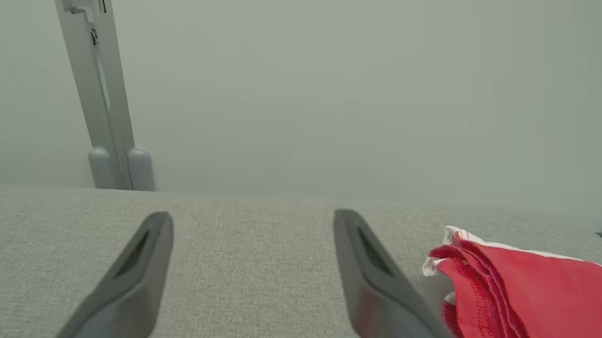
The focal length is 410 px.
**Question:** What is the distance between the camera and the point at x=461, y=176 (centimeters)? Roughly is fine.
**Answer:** 78 centimeters

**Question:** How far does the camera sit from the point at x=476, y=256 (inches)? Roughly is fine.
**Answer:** 11 inches

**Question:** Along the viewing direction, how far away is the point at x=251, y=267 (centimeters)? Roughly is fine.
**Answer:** 32 centimeters

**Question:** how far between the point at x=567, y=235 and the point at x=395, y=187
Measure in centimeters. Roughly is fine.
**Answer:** 36 centimeters

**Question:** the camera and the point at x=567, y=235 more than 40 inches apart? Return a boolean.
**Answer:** false

